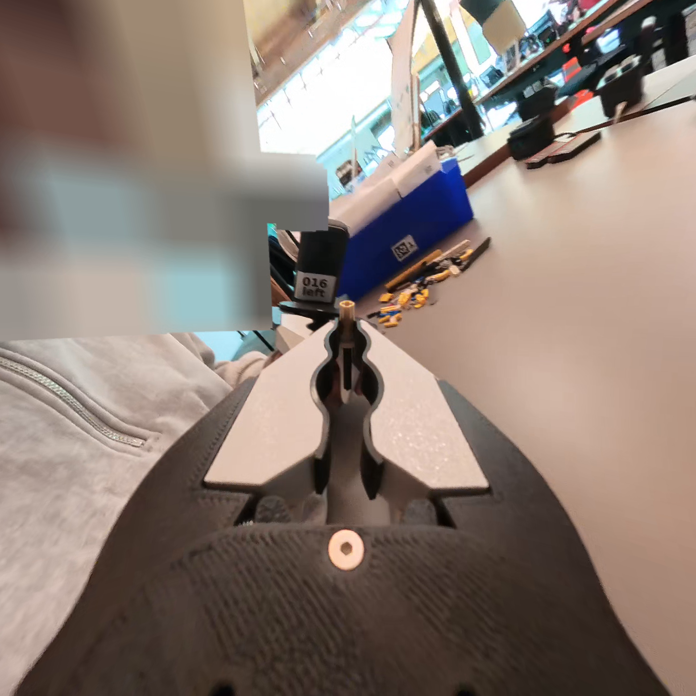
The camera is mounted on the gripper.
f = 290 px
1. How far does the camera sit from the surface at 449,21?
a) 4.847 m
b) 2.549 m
a)
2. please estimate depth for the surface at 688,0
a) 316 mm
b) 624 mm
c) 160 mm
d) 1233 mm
d)
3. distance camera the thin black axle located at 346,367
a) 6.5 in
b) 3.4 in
a)
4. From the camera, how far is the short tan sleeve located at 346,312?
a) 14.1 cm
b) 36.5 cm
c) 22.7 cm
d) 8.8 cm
a)
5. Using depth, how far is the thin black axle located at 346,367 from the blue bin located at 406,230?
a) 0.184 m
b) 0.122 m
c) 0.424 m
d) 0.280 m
c)
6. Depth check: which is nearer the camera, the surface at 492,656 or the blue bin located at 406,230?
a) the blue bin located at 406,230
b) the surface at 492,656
b)
